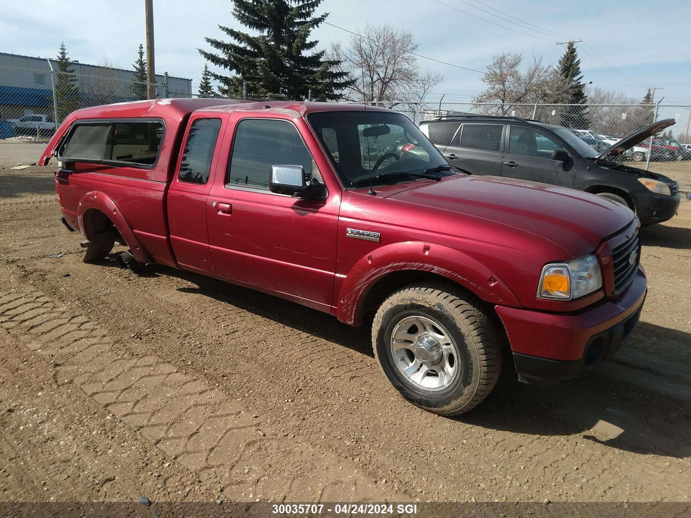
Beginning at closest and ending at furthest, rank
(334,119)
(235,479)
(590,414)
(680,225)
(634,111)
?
(235,479) < (590,414) < (334,119) < (680,225) < (634,111)

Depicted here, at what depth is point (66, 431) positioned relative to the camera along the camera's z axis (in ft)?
9.48

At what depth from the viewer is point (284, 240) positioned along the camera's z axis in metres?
3.72

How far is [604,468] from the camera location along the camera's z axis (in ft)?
8.80

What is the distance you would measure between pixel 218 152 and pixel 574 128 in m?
17.0

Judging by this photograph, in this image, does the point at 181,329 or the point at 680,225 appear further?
the point at 680,225

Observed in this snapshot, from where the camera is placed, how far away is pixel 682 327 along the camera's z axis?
452cm

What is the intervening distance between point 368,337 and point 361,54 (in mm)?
33697

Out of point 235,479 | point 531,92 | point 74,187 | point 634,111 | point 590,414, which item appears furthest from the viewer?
point 531,92

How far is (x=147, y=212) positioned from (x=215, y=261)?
0.97m

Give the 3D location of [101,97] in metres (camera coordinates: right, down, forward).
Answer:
(-9.53, -6.32, 19.09)

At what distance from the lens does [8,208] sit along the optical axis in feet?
29.3

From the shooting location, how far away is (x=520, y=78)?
39.5m

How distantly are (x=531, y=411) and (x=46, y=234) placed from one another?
7070 mm

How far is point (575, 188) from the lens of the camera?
7.93 meters

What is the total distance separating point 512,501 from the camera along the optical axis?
243 cm

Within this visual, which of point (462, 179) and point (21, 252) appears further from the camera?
point (21, 252)

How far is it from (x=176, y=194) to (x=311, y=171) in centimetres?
150

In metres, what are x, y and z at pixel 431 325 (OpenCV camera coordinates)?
(0.54, 0.42, 3.07)

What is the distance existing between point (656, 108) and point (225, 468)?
14.3 meters

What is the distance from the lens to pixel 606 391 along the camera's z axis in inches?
136

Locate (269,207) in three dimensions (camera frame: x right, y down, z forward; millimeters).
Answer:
(-588, -400, 3783)
